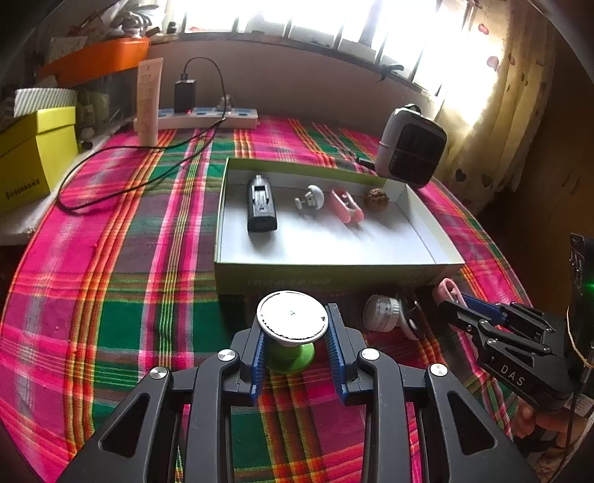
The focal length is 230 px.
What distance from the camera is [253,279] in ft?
0.482

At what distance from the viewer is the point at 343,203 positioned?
0.240 m

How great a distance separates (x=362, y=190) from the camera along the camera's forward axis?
0.285 m

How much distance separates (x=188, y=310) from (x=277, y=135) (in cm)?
36.7

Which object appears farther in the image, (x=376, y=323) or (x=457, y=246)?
(x=457, y=246)

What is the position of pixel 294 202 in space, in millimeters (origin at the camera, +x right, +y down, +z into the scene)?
(-3, -56, 249)

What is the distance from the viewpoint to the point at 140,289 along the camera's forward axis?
14.1cm

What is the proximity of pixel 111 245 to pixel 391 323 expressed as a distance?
242 mm

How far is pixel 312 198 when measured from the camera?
23.3cm

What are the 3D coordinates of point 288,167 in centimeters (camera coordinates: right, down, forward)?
(-0.9, -9.6, 24.5)

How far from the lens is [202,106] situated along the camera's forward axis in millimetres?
477

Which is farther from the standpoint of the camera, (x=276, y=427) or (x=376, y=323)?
(x=376, y=323)

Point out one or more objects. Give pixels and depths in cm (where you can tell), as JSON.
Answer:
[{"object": "walnut", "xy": [376, 198], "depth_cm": 26.1}, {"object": "shallow box", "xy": [334, 275], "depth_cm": 15.9}, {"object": "power strip", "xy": [208, 117], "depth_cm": 35.2}, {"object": "yellow box", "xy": [30, 152]}, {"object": "white knob", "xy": [311, 196], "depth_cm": 23.3}, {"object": "cream tube", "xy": [149, 102], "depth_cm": 22.8}]

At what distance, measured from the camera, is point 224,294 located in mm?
155

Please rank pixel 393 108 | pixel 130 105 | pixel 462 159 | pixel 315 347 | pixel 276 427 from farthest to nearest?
pixel 462 159 → pixel 393 108 → pixel 130 105 → pixel 315 347 → pixel 276 427

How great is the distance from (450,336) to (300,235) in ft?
0.589

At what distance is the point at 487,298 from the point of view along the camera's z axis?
0.228 metres

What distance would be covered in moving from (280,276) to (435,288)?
141 mm
